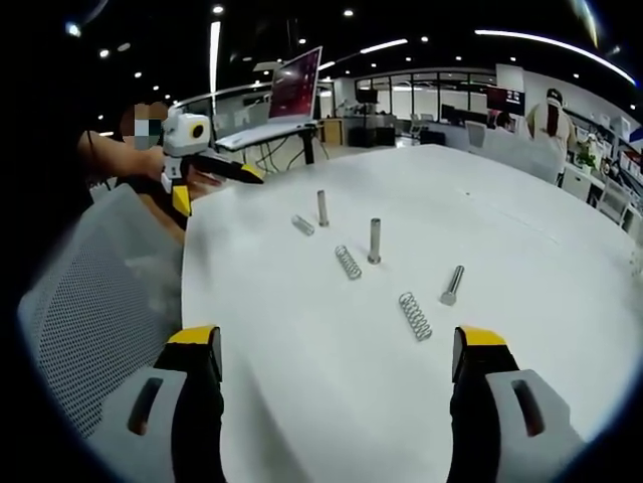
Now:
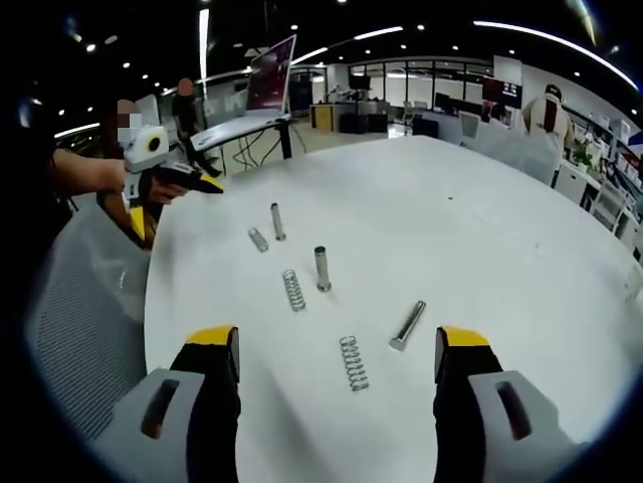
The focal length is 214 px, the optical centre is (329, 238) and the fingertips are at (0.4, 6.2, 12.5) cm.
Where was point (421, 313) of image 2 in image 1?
[461, 274]
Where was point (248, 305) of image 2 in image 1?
[303, 278]
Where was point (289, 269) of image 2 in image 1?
[341, 245]
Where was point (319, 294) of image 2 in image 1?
[371, 266]
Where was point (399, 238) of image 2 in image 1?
[430, 224]
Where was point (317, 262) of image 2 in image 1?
[372, 232]
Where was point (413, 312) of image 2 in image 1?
[455, 274]
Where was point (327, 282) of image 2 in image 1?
[377, 255]
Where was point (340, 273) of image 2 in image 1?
[386, 249]
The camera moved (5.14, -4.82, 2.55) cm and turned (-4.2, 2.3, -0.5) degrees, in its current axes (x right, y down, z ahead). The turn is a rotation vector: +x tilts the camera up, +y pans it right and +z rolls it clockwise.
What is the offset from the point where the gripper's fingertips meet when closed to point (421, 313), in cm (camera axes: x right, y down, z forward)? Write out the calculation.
Same point in image 1: (461, 274)
Lens distortion: large, but it mostly cancels out here
Without the rotation = (461, 274) rotated by (4.2, -2.3, 0.5) degrees = (448, 258)
Disparity in y = 258 - 313 = -55 px
Pixels from centre = 258 - 238 = 20 px
Depth = (focal length · move down - pixels from centre · move ahead) / disparity = (214 · (-4.82) - 20 · 2.55) / (-55) = (-1031.48 - 51) / (-55) = -1082.48 / (-55) = 19.7 cm
Right of the camera ≈ 9.5 cm
Down from the camera ≈ 7.7 cm
From the fingertips = (right, down, depth) - fingertips = (9.5, 7.7, 19.7) - (0.4, 6.2, 12.5) = (9.1, 1.5, 7.2) cm
Between the fingers? no
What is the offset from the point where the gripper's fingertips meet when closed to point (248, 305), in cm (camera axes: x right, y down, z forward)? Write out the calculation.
Same point in image 1: (303, 278)
Lens distortion: too large to triangulate
Depth ≈ 22.6 cm
Right of the camera ≈ -9.3 cm
Down from the camera ≈ 7.7 cm
From the fingertips = (right, down, depth) - fingertips = (-9.3, 7.7, 22.6) - (0.4, 6.2, 12.5) = (-9.7, 1.5, 10.1) cm
Between the fingers? no
